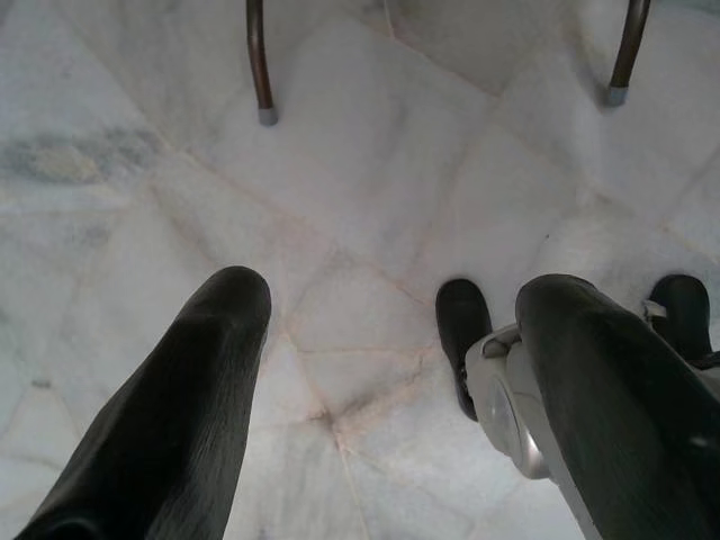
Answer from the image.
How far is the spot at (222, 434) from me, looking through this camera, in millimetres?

Approx. 68 mm.

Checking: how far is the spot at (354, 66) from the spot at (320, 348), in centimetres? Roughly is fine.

Approx. 40 cm.

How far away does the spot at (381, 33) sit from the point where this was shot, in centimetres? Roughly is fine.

Approx. 64 cm.

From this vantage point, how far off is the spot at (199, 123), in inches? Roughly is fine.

Approx. 26 in.

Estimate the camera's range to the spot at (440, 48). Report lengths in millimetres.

Approx. 629 mm.

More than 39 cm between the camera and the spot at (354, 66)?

Yes.

